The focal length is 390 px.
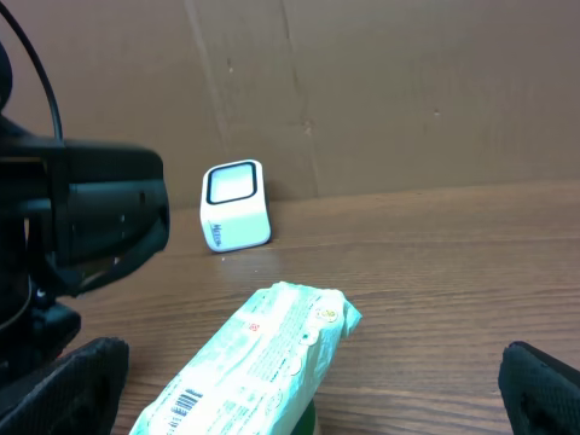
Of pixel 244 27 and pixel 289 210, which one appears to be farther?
pixel 289 210

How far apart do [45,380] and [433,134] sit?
0.575 meters

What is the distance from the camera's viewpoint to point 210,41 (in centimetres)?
59.2

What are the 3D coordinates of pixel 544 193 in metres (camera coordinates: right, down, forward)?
(0.348, -0.032, 0.511)

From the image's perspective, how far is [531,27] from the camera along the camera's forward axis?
18.57 inches

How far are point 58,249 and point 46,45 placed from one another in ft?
2.006

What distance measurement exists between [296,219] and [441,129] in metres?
0.251

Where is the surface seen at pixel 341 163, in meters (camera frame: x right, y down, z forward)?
(0.083, -0.086, 0.624)

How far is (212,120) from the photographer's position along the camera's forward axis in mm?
651

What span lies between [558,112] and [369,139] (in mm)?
260

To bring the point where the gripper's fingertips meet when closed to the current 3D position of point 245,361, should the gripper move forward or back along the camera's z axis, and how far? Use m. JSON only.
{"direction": "forward", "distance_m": 0.075}

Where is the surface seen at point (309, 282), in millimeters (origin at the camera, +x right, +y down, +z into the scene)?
(23, 73, 444)

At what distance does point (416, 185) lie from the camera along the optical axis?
60.7cm

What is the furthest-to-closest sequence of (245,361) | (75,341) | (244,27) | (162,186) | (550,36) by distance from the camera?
(244,27), (550,36), (75,341), (162,186), (245,361)

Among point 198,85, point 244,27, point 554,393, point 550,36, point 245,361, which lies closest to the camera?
point 554,393

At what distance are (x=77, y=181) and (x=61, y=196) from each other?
0.038 ft

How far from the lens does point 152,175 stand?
0.243 meters

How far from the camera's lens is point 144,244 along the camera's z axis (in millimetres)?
244

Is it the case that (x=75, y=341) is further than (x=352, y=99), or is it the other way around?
(x=352, y=99)

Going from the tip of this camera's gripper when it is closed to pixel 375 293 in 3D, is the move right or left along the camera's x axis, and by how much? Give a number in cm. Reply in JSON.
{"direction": "right", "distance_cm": 8.3}

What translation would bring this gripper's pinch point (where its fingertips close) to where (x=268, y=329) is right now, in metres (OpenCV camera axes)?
(-0.015, 0.018, 0.090)

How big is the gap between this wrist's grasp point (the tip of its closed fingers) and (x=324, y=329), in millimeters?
86

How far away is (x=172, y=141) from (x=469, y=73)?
0.484m

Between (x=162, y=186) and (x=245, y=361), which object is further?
(x=162, y=186)

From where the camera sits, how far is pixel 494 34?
48.6 centimetres

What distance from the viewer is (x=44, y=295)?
0.859 ft

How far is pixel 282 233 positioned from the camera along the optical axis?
0.568 metres
